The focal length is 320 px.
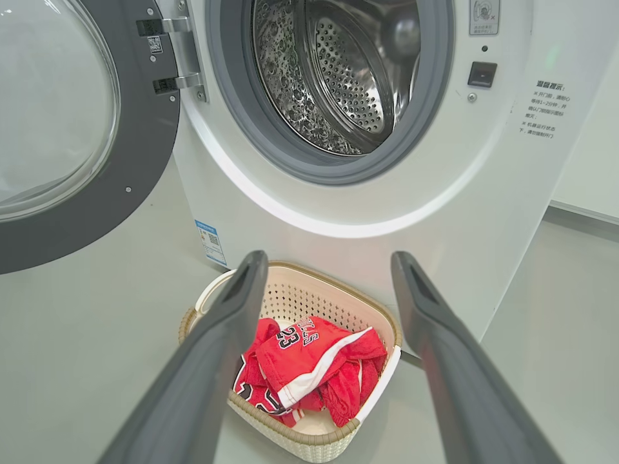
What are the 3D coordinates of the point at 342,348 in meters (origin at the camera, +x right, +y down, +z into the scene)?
(0.046, 0.164, 0.449)

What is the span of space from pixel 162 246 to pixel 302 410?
1.813 ft

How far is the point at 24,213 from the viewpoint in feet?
1.04

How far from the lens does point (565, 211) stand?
900mm

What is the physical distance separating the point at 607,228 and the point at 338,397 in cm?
91.3

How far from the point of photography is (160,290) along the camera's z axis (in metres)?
0.69

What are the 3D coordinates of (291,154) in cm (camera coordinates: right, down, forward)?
(-2.6, -11.3, 46.6)

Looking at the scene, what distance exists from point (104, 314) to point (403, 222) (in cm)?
61.1

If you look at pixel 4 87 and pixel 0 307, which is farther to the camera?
pixel 0 307

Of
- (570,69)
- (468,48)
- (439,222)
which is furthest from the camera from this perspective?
(439,222)

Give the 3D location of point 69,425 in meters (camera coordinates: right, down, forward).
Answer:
(-0.357, 0.288, 0.467)

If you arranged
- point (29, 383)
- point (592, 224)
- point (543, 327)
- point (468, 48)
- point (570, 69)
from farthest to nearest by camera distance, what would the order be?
point (592, 224)
point (543, 327)
point (29, 383)
point (468, 48)
point (570, 69)

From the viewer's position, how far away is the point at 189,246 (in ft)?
2.65

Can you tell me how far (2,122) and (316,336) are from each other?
1.402 feet

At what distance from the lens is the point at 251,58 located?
1.549ft

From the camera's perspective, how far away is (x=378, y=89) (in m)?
0.68

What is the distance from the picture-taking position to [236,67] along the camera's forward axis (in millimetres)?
448

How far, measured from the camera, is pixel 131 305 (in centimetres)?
65.9

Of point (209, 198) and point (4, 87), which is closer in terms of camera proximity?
point (4, 87)

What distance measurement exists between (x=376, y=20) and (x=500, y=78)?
0.44m

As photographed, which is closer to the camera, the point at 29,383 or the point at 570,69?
the point at 570,69

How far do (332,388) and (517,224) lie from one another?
0.30 metres

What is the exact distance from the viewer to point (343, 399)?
1.329 feet
